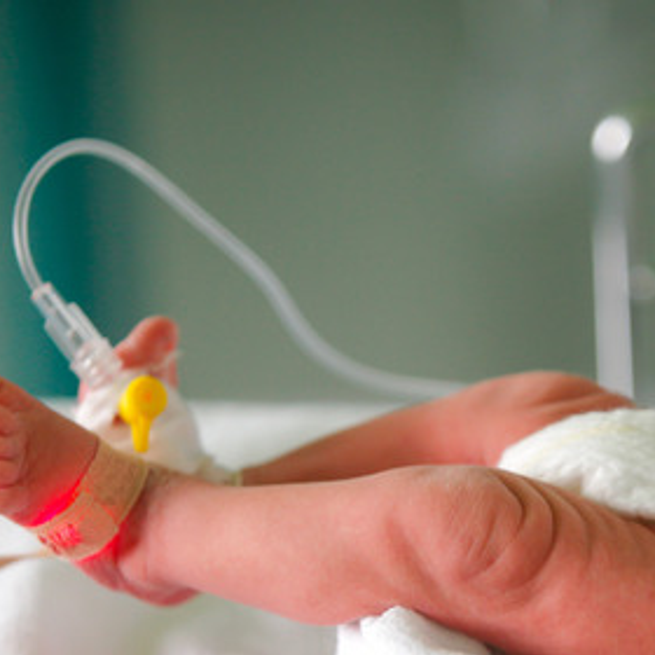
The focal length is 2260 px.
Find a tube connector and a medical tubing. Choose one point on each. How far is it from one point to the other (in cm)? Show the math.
Tube connector: pixel (78, 338), depth ≈ 55.1 cm
Medical tubing: pixel (225, 242), depth ≈ 57.7 cm
Difference in the image plane ≈ 4.2 cm
Depth difference = 57.7 - 55.1 = 2.6 cm
Straight-line distance = √(difference in the image plane² + depth difference²) = √(4.2² + 2.6²) = 4.9 cm
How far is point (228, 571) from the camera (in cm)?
51.6
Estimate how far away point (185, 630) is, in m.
0.571
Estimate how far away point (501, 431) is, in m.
0.568
